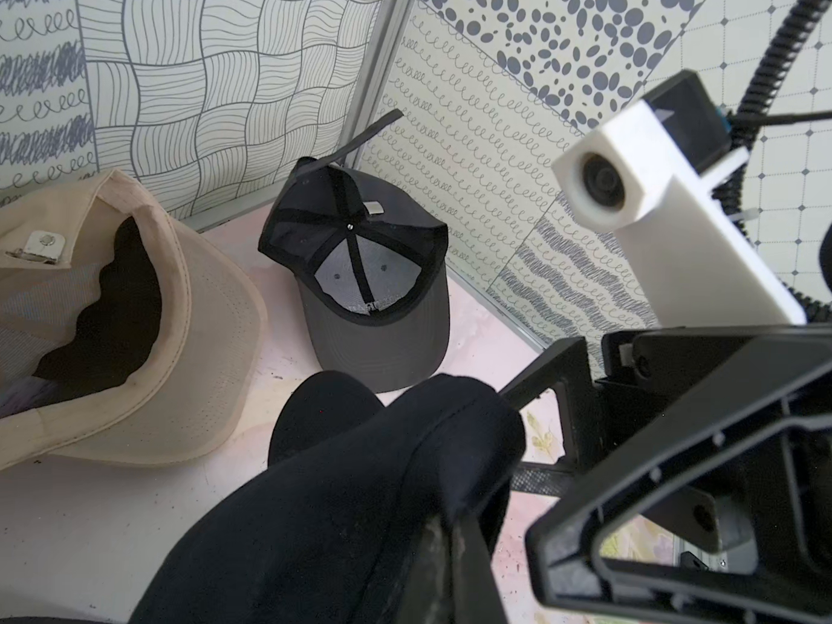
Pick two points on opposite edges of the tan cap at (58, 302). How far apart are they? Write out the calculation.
Actual span ~ 17.2 cm
Edge pixels: (44, 188), (78, 457)
Apparent span = sqrt((78 - 44)**2 + (457 - 188)**2) = 271 px
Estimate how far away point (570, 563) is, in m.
0.089
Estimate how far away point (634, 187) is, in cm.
12.7
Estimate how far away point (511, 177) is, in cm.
63.5
